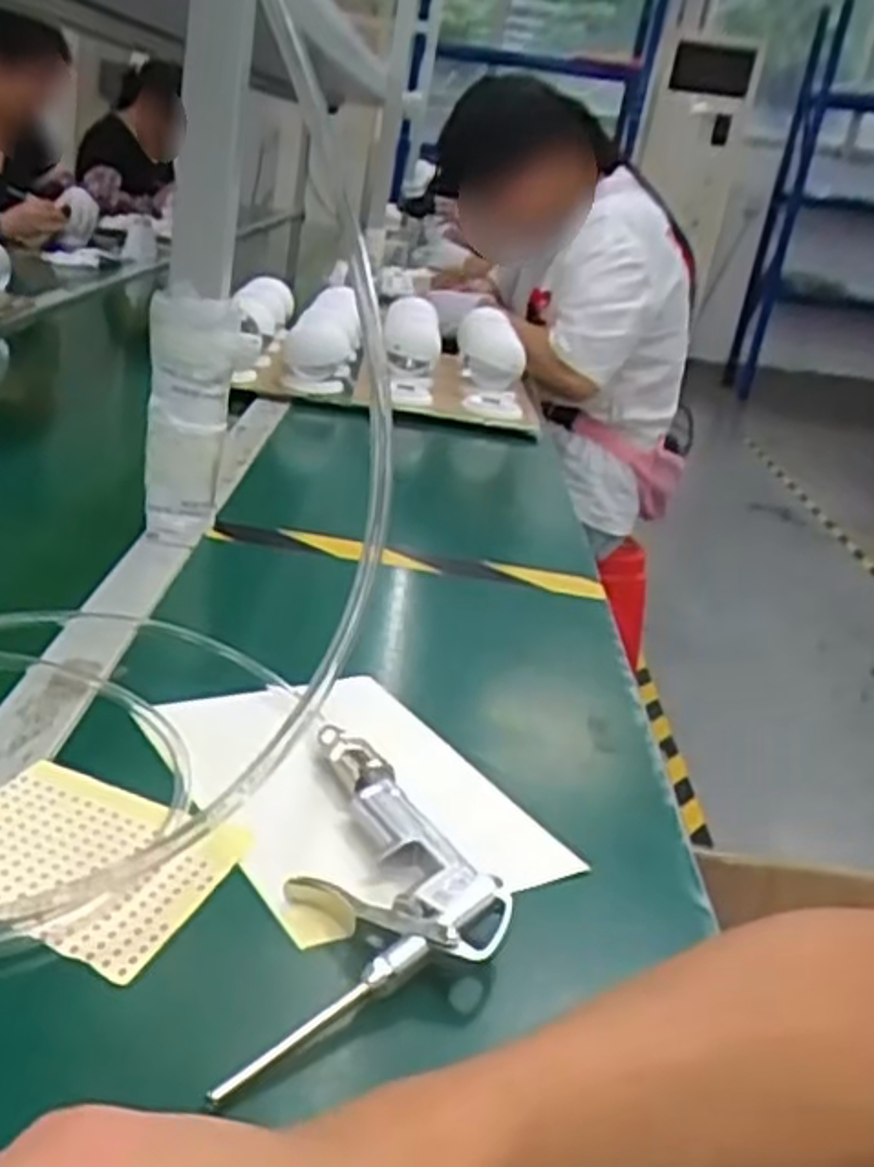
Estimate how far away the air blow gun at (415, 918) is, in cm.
43.4
